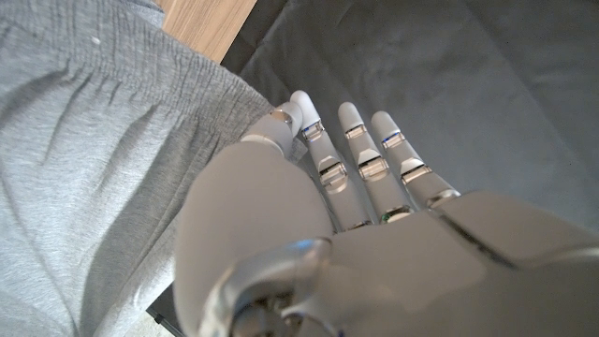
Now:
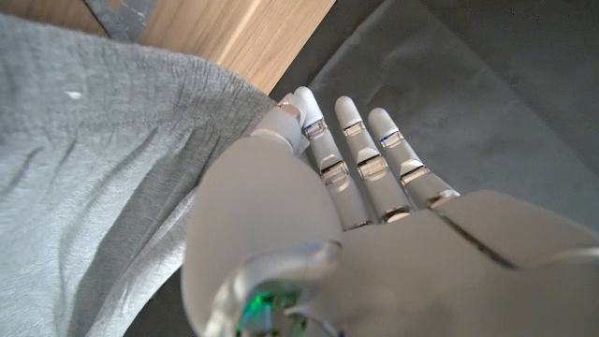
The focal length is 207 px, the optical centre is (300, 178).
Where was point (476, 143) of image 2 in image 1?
[432, 62]
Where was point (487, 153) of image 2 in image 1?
[440, 72]
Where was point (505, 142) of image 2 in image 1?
[457, 60]
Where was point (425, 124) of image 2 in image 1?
[388, 43]
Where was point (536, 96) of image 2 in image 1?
[489, 14]
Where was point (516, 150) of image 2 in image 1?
[465, 68]
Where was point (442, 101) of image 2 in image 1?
[405, 19]
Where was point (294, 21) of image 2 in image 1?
out of view
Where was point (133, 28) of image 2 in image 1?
out of view
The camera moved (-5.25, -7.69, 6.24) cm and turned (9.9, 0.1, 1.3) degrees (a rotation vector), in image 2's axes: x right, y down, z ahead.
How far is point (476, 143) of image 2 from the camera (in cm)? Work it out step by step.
In image 1: (432, 62)
Lens distortion: small, but non-square pixels can throw off triangulation
Depth by eye ≈ 32.8 cm
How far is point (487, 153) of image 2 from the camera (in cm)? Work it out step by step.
In image 1: (440, 72)
Lens distortion: small, but non-square pixels can throw off triangulation
Depth by eye ≈ 32.7 cm
